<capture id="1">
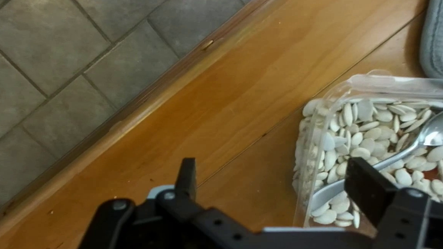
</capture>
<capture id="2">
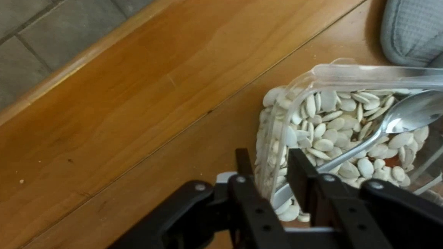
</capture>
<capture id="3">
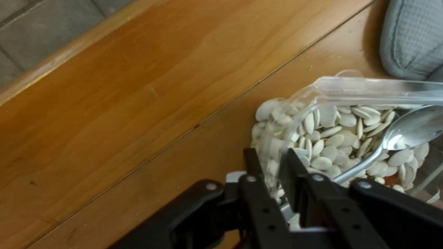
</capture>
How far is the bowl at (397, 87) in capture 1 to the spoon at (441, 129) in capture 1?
5.1 cm.
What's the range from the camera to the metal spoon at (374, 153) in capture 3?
21.8 cm.
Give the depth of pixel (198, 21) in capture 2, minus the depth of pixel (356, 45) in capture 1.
-5.0 cm.
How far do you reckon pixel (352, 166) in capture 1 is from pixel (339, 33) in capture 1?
13.8 cm.
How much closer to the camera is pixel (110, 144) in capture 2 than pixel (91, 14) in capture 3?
68.4 cm.
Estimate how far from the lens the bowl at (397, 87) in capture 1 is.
25.4 cm.
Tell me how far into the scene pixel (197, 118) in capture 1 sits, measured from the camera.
24.7 cm.
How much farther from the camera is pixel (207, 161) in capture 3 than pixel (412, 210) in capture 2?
11.5 cm.
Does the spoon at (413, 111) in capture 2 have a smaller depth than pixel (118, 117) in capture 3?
No.
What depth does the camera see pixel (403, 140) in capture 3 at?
21.9 cm.
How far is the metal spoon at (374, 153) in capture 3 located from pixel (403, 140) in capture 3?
2.4 cm.
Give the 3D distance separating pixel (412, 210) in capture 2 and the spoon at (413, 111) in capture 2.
16.3 cm.
